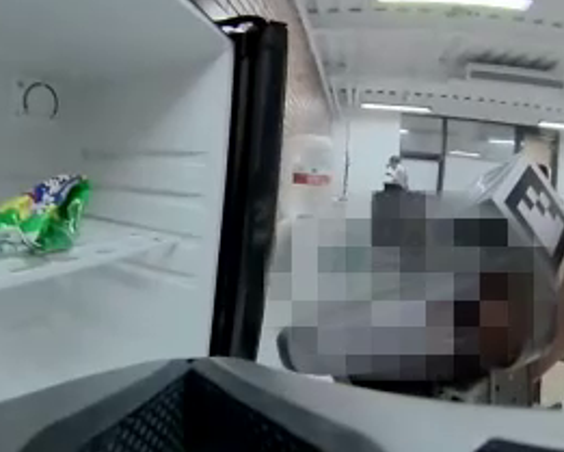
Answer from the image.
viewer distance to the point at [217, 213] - 11.6 in
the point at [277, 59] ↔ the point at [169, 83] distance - 4.3 in
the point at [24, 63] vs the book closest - no book visible
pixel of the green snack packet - [24, 217]
